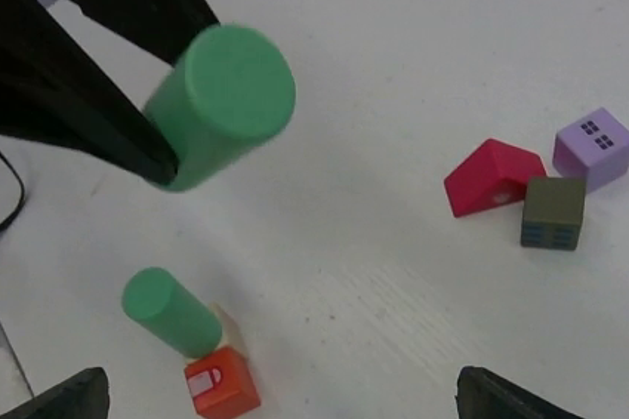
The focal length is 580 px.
**Question:** If the robot grabbed the green cylinder at (x=225, y=99) when it meant to grab the dark olive cube at (x=554, y=206), did it err to the left or right?
**Answer:** Left

**Question:** If the photo is flipped horizontally, on which side of the purple cube at (x=594, y=148) would the green cylinder at (x=225, y=99) appear: right or left?
**Answer:** Right

**Question:** In this photo, which edge of the purple cube at (x=594, y=148) faces toward the red block at (x=495, y=173): right or left?
**Answer:** Left

**Question:** Would the green cylinder at (x=225, y=99) lead if the green cylinder at (x=225, y=99) and the red block at (x=495, y=173) got reeled in toward the camera together?
**Answer:** Yes

**Question:** Making a collage where they overlap and the real depth order is kept, which of the dark olive cube at (x=554, y=206) or the green cylinder at (x=225, y=99) goes behind?
**Answer:** The dark olive cube

